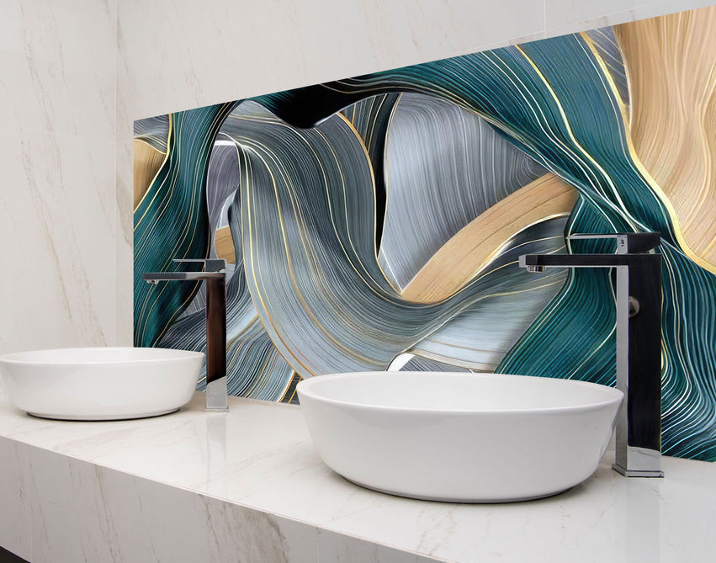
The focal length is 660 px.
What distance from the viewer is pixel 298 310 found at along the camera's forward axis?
1544mm

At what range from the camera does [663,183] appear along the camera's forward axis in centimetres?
109

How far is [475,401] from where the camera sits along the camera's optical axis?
1162 millimetres

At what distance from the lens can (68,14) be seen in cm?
193

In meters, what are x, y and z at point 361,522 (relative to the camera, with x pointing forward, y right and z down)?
(0.79, 0.00, 0.29)

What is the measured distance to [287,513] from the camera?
0.83 meters

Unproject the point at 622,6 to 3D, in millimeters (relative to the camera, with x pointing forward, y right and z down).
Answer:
(1129, 446, -464)

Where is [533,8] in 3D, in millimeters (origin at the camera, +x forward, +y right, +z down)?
(1222, 322, -499)

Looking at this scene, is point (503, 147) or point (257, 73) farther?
point (257, 73)

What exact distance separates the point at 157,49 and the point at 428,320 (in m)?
1.16

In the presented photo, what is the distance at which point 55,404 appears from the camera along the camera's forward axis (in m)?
1.37

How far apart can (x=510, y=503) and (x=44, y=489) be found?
2.64 ft

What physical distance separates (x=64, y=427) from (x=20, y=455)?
6.2 inches

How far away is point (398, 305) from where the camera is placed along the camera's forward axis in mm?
1388

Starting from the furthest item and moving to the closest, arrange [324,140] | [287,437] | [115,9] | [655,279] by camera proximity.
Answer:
[115,9] > [324,140] > [287,437] > [655,279]

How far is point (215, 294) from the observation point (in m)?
1.53

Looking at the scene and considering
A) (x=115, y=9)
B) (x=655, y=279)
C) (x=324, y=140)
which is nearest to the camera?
(x=655, y=279)

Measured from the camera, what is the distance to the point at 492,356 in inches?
49.9

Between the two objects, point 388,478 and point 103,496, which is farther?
point 103,496

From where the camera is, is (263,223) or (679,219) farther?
(263,223)

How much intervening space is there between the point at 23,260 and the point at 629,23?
1576mm

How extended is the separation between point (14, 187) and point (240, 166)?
649 mm

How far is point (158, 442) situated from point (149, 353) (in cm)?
51
